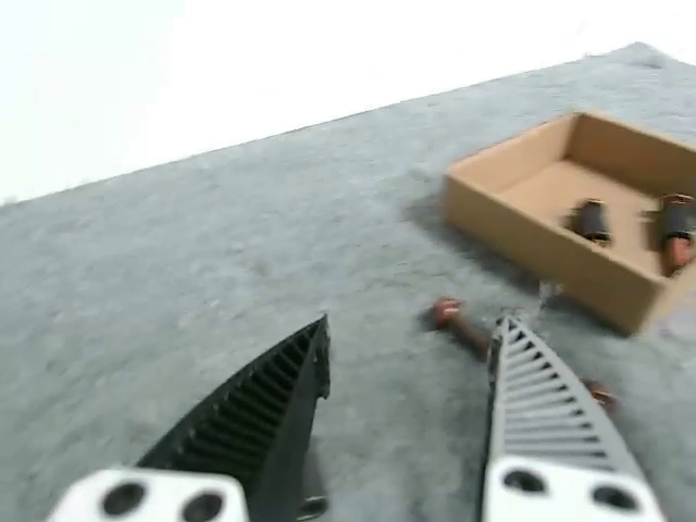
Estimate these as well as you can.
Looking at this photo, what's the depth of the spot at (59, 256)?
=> 32.8 centimetres
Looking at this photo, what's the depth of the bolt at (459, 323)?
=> 27.0 centimetres
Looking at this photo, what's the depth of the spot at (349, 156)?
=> 43.0 centimetres
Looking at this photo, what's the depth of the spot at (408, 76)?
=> 50.4 centimetres
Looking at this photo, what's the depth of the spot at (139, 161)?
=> 41.7 centimetres
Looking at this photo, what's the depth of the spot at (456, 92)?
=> 53.6 centimetres
